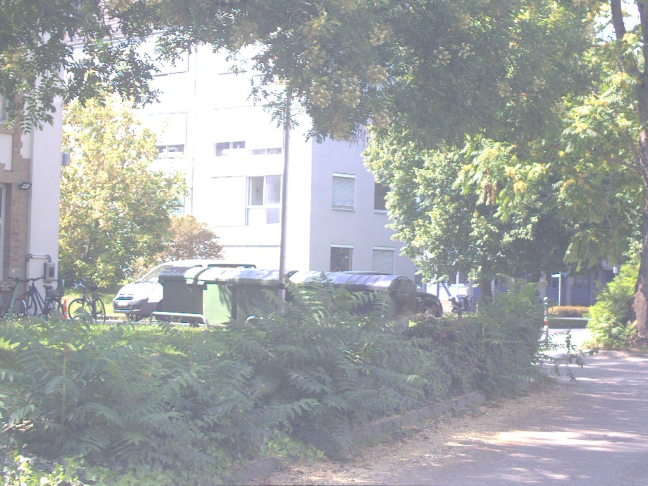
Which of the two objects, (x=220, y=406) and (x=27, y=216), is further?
(x=27, y=216)

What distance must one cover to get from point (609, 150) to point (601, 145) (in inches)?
44.6

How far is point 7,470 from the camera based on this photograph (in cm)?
713

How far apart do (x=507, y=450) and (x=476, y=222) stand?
31733mm

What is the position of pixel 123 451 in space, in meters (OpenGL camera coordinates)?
(-1.16, -1.20, -8.02)

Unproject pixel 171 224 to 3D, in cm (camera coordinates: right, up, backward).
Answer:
(-543, 65, -4922)

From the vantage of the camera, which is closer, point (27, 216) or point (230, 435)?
point (230, 435)

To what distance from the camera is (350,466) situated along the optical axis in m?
10.4

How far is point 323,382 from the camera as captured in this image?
10248 millimetres

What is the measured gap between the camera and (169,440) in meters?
8.55

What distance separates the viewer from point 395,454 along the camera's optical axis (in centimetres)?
1135

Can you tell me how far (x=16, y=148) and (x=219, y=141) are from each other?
31179 mm

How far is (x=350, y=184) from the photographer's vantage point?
6039 cm

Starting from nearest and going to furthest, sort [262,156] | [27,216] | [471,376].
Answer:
[471,376], [27,216], [262,156]

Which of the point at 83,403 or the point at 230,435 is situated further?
the point at 230,435

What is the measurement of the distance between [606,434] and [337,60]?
4985 mm

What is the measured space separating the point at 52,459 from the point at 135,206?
1600 inches

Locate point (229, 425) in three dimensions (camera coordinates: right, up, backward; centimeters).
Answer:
(-60, -116, -889)

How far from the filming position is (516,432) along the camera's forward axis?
13.4 meters

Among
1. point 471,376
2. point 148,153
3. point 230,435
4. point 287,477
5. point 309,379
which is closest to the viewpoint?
point 230,435

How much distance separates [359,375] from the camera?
34.4ft

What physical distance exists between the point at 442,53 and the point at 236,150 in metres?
49.1

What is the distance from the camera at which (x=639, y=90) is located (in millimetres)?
27677
